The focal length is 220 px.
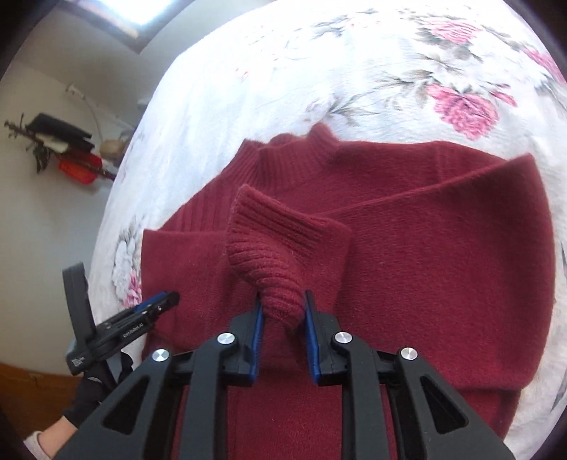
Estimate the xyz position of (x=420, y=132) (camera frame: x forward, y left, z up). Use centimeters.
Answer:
(16.2, -13.3, 10.5)

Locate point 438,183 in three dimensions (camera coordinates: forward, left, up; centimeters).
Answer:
(13.7, -12.4, 4.6)

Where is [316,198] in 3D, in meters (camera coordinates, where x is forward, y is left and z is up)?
(0.203, -0.031, 0.040)

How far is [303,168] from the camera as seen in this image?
0.216 metres

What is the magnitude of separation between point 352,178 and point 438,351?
0.161 meters

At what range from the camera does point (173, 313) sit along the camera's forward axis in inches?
9.80

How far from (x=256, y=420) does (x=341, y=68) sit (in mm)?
453

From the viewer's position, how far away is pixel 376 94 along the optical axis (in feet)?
0.666

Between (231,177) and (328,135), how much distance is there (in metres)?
0.135

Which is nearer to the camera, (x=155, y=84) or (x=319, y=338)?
(x=319, y=338)

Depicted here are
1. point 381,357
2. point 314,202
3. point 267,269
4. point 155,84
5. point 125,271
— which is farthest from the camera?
point 155,84

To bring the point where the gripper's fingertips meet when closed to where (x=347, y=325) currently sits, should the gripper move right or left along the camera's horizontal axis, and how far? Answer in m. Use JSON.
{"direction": "right", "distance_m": 0.047}

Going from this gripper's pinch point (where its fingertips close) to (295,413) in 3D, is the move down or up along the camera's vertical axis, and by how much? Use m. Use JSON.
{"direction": "down", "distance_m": 0.109}

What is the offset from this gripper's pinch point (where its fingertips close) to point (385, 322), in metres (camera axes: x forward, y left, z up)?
(0.009, -0.072, -0.023)

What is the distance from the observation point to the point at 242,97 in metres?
0.349

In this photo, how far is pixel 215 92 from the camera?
0.421 metres

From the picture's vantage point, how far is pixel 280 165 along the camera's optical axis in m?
0.229

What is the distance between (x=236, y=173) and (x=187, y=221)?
0.335 feet

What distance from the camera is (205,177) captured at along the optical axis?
0.328 meters

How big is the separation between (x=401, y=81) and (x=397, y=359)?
11.40 inches

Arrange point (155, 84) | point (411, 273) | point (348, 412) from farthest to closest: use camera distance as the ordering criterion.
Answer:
1. point (155, 84)
2. point (411, 273)
3. point (348, 412)

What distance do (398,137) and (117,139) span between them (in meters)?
2.641

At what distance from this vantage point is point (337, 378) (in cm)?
6.4

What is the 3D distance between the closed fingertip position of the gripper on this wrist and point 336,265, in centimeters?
5.2

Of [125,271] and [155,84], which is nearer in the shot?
[125,271]

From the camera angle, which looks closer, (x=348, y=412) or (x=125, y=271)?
(x=348, y=412)

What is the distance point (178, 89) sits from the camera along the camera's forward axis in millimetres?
576
